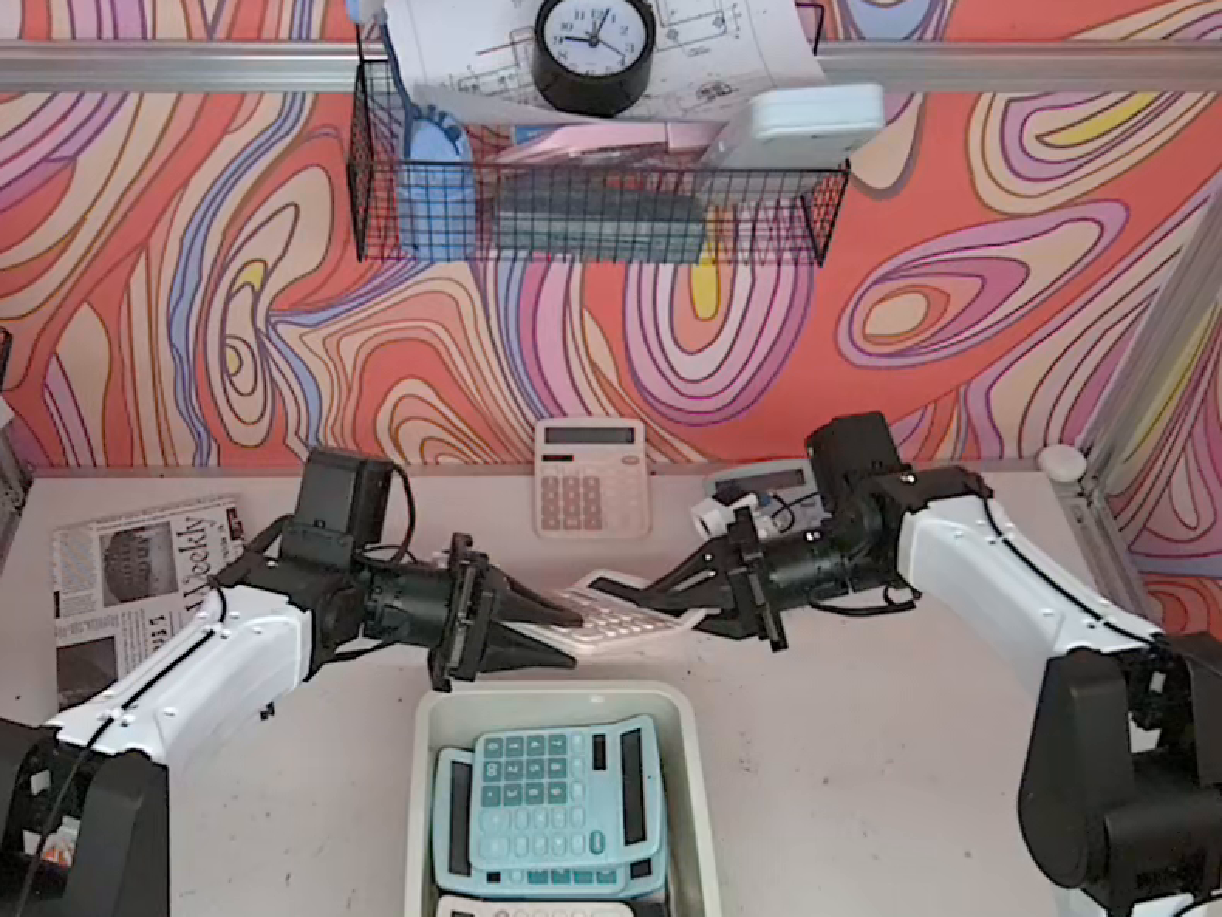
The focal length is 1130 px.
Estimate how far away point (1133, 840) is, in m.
0.574
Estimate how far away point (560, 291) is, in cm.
110.5
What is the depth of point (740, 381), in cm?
118.9
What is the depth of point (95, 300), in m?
1.099
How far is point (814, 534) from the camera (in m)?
0.843
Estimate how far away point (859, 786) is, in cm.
99.4
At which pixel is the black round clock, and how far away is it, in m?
(596, 36), 0.799 m
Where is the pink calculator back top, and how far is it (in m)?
(602, 463), 1.204 m
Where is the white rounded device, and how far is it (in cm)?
(783, 118), 71.9 cm
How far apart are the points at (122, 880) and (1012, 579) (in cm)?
50.6
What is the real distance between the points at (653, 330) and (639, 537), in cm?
21.0
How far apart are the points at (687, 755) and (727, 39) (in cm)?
53.7
